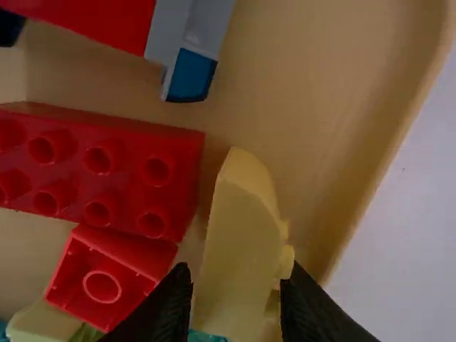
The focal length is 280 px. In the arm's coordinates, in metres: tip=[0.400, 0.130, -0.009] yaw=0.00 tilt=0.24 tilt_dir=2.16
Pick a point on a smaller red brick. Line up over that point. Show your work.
Smaller red brick: pixel (107, 281)
Where the gripper would land: (235, 274)
Gap right in the image: about -0.042 m
Gap up in the image: about 0.000 m
Image right, in the arm's axes = (cos(yaw), sin(yaw)) = (cos(0.00), sin(0.00)) = (1.000, 0.000)
Image up, in the arm's axes = (-sin(yaw), cos(yaw)) = (0.000, 1.000)
Move = gap right * image right + gap up * image up = -0.042 * (1.000, 0.000) + 0.000 * (0.000, 1.000) = (-0.042, 0.000) m
Goal = tip + move = (0.400, 0.130) + (-0.042, 0.000) = (0.358, 0.130) m
Distance to move = sqrt((-0.042)^2 + 0.000^2) = 0.042 m
Lined up before the move (within 0.02 m)? 0.042 >= 0.02, so no
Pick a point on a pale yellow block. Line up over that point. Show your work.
Pale yellow block: pixel (242, 242)
Where the gripper would land: (235, 274)
Gap right in the image: about 0.004 m
Gap up in the image: about 0.022 m
Image right, in the arm's axes = (cos(yaw), sin(yaw)) = (cos(0.00), sin(0.00)) = (1.000, 0.000)
Image up, in the arm's axes = (-sin(yaw), cos(yaw)) = (0.000, 1.000)
Move = gap right * image right + gap up * image up = 0.004 * (1.000, 0.000) + 0.022 * (0.000, 1.000) = (0.004, 0.022) m
Goal = tip + move = (0.400, 0.130) + (0.004, 0.022) = (0.404, 0.152) m
Distance to move = sqrt(0.004^2 + 0.022^2) = 0.022 m
Lined up before the move (within 0.02 m)? 0.022 >= 0.02, so no
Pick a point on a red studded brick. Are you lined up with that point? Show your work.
Red studded brick: pixel (100, 171)
Where the gripper would land: (235, 274)
Gap right in the image: about -0.037 m
Gap up in the image: about 0.039 m
Image right, in the arm's axes = (cos(yaw), sin(yaw)) = (cos(0.00), sin(0.00)) = (1.000, 0.000)
Image up, in the arm's axes = (-sin(yaw), cos(yaw)) = (0.000, 1.000)
Move = gap right * image right + gap up * image up = -0.037 * (1.000, 0.000) + 0.039 * (0.000, 1.000) = (-0.037, 0.039) m
Goal = tip + move = (0.400, 0.130) + (-0.037, 0.039) = (0.363, 0.169) m
Distance to move = sqrt((-0.037)^2 + 0.039^2) = 0.054 m
Lined up (within 0.02 m)? 0.054 >= 0.02, so no
